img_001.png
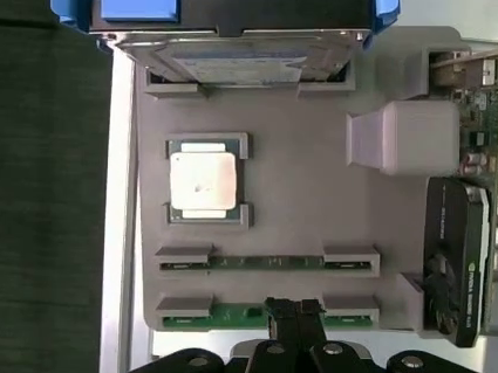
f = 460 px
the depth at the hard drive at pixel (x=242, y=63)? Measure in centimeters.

21.4

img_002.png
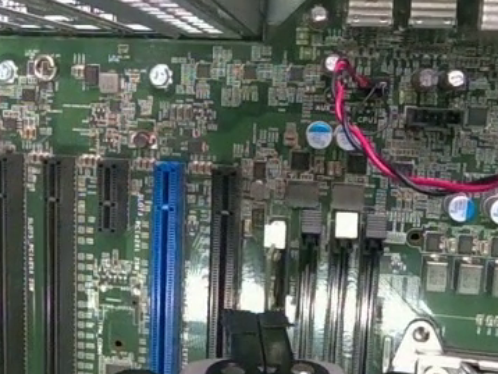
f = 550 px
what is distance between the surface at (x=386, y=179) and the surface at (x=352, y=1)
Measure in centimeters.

5.9

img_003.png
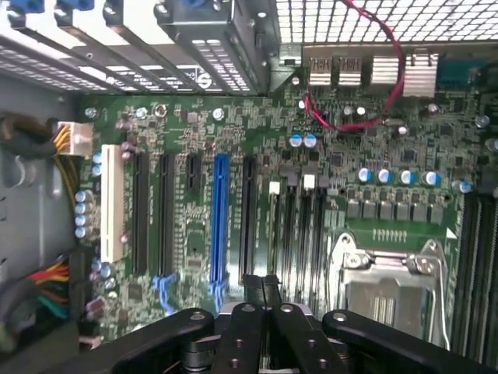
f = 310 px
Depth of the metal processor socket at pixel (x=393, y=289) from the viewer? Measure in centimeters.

20.6

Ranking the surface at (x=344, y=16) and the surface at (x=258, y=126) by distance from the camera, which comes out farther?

surface at (x=258, y=126)

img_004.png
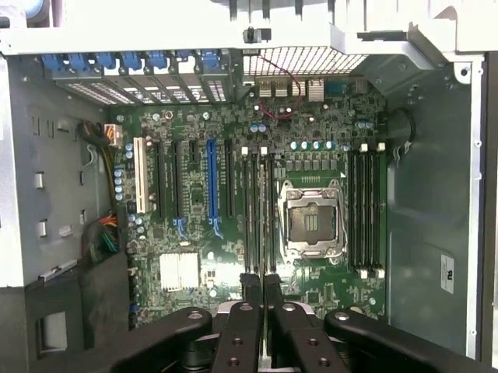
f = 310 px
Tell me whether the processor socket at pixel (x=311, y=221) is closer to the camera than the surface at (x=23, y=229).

No.

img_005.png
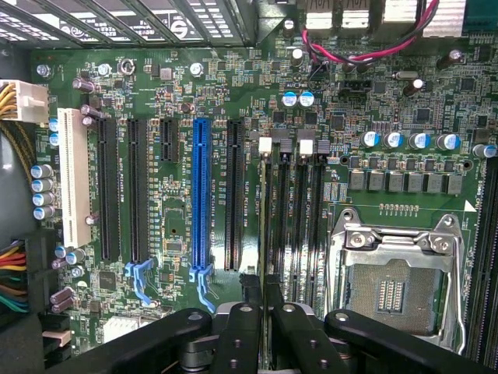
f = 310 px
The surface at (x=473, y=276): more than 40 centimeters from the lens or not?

No.

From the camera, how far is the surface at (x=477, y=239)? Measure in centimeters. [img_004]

22.1

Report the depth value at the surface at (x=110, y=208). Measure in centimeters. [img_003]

22.2

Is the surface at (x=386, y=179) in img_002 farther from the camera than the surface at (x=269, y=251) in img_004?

No.

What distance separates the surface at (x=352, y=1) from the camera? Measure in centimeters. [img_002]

16.1

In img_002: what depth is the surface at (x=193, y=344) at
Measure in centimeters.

20.2

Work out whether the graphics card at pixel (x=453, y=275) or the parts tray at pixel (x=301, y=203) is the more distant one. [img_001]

parts tray

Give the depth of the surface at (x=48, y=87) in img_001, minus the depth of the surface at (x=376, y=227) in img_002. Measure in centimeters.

100.5

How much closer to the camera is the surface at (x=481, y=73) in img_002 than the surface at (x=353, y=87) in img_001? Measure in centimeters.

9.0

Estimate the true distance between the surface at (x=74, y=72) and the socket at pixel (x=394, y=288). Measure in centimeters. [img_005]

23.8

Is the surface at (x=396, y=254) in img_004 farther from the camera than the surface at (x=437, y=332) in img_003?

Yes.

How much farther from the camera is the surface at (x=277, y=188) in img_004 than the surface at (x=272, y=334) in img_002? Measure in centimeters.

22.4

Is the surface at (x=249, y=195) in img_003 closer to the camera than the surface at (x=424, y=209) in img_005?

No.

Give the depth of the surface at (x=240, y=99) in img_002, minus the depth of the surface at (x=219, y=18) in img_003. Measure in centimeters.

8.1

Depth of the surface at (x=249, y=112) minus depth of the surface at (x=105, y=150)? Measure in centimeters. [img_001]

-87.1

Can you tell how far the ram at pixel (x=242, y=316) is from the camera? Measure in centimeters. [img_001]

30.8

